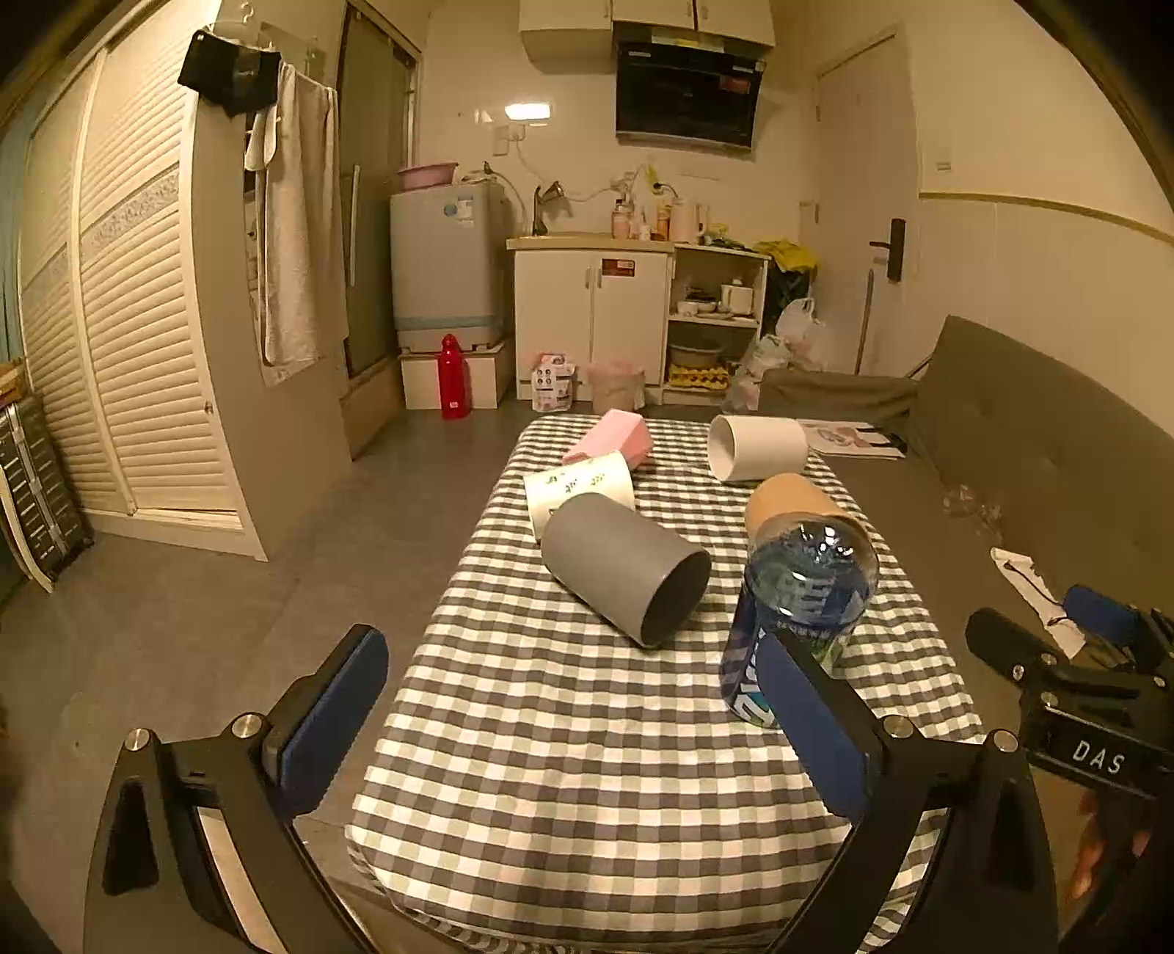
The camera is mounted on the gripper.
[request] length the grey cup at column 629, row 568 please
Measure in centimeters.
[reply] 11.5 centimeters
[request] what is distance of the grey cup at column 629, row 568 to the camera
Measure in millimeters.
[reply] 256 millimeters
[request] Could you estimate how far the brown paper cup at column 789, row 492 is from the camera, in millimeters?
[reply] 305 millimeters
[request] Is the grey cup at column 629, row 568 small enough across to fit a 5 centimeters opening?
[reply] no
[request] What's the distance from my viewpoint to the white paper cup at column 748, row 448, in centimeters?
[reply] 43.2 centimeters
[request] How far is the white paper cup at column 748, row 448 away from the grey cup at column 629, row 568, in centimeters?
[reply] 24.6 centimeters
